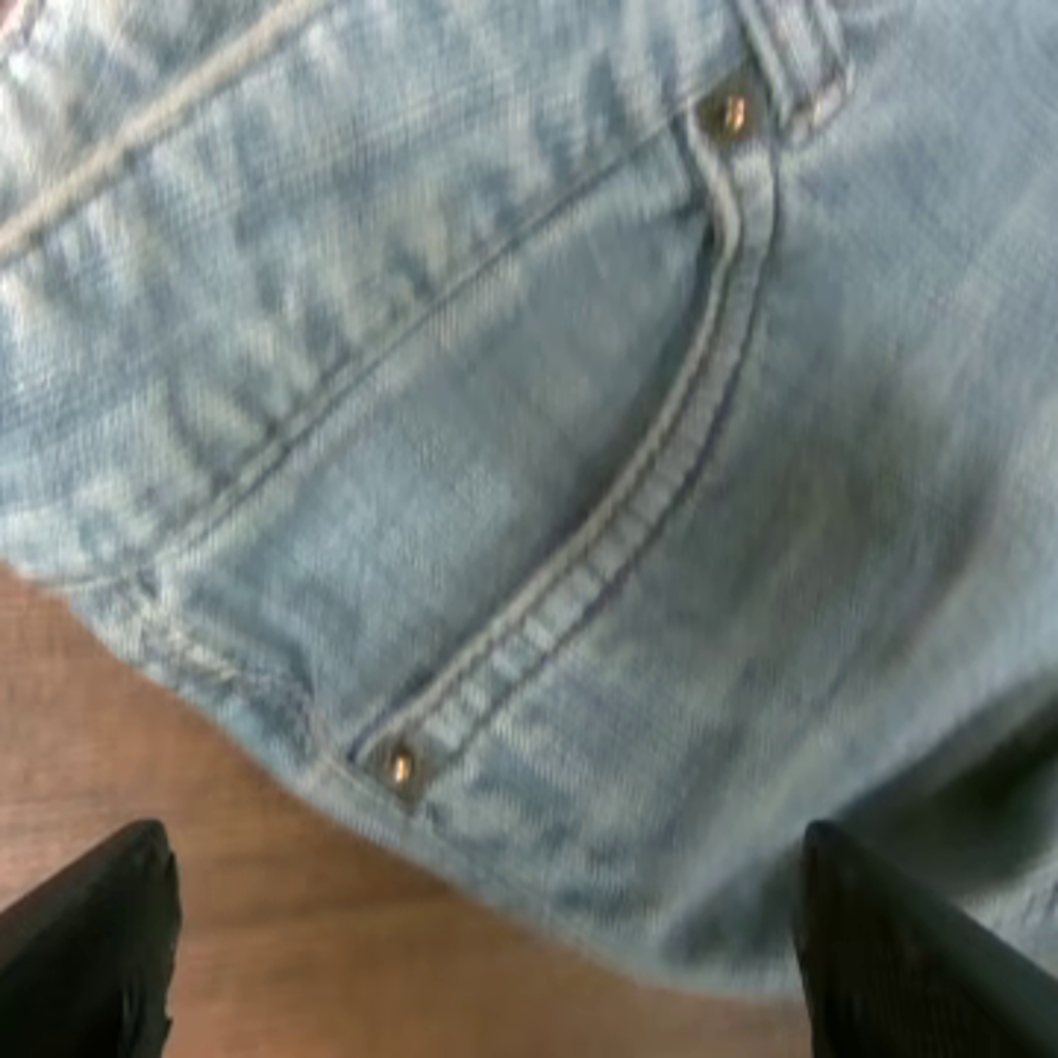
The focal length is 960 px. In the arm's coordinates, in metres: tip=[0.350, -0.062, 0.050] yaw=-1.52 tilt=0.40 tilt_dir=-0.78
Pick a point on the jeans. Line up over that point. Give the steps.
Jeans: pixel (700, 412)
Going straight down, the gripper lands at: (387, 691)
Offset right in the image ≈ 0.054 m
Offset up in the image ≈ 0.041 m
Image right, in the arm's axes = (cos(yaw), sin(yaw)) = (cos(-1.52), sin(-1.52)) = (0.051, -0.999)
Image up, in the arm's axes = (-sin(yaw), cos(yaw)) = (0.999, 0.051)
Move = offset right × image right + offset up × image up = 0.054 × (0.051, -0.999) + 0.041 × (0.999, 0.051) = (0.044, -0.052) m
Goal = tip + move = (0.350, -0.062) + (0.044, -0.052) = (0.394, -0.114) m
Distance to move = √(0.044² + (-0.052)²) = 0.068 m
Lined up to begin with (within 0.02 m)? 0.068 ≥ 0.02, so no
